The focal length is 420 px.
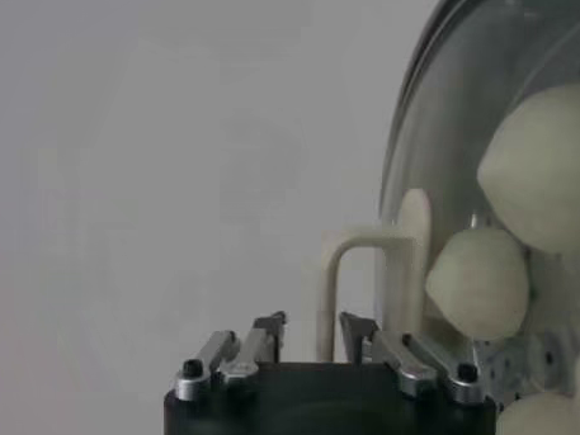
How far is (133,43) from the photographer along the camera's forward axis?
0.44 m

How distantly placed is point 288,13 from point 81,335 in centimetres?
41.9

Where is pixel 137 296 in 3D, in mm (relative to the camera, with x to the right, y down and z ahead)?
(-169, 87, 467)

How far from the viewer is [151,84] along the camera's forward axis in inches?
17.55

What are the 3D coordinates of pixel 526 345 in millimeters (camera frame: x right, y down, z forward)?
(139, 75, 238)

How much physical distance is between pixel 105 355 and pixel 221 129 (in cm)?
28.4

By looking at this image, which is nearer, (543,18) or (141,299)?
(543,18)

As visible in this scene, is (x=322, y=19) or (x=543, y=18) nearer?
(x=543, y=18)

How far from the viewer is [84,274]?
461 mm

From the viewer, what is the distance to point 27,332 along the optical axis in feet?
1.54

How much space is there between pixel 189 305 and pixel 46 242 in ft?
0.55

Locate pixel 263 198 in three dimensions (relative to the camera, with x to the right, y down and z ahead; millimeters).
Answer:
(-29, -21, 463)

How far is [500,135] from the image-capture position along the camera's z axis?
191mm

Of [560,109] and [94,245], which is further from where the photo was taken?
[94,245]

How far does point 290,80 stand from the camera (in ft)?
1.49

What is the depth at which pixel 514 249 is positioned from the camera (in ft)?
0.78

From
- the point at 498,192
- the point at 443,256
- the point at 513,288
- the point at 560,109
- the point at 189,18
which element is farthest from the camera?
the point at 189,18

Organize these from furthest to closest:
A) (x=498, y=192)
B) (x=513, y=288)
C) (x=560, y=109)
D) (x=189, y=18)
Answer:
(x=189, y=18)
(x=513, y=288)
(x=498, y=192)
(x=560, y=109)

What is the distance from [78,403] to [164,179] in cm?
27.7

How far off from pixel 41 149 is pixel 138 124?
0.349ft

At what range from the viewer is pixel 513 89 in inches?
9.09

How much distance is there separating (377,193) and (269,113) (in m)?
0.15

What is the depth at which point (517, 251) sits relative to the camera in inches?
9.32
